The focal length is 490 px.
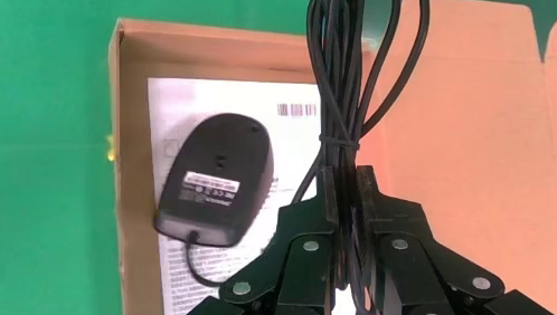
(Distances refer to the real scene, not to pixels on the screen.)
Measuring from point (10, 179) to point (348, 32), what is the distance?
23.8cm

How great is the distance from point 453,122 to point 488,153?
40 mm

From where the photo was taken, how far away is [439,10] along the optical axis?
37.3 cm

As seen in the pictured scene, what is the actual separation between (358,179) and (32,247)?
228mm

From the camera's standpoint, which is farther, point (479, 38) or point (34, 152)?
point (479, 38)

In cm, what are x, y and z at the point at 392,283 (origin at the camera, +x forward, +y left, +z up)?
(10.0, -2.4, -2.7)

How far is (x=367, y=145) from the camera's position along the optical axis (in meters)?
0.36

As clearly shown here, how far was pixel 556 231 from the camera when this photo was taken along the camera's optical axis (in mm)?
390

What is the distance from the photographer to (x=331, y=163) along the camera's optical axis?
153mm

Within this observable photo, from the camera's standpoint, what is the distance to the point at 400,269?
10.2cm

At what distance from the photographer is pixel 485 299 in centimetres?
9.3

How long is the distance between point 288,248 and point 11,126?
0.25 meters

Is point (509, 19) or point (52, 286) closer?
point (52, 286)

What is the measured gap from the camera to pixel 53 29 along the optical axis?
321 mm

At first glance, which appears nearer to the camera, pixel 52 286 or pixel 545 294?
pixel 52 286

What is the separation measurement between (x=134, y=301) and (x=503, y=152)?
29.6cm

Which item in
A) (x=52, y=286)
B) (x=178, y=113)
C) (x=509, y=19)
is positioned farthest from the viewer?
(x=509, y=19)

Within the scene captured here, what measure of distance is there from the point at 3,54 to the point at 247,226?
0.595 ft

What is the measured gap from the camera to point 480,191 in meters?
0.37

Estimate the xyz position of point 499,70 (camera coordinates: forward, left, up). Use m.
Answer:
(0.387, -0.180, 0.071)

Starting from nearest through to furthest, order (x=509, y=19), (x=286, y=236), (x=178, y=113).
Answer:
(x=286, y=236) < (x=178, y=113) < (x=509, y=19)

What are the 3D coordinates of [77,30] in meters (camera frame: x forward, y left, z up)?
(0.327, 0.128, 0.081)

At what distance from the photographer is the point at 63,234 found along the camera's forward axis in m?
0.30
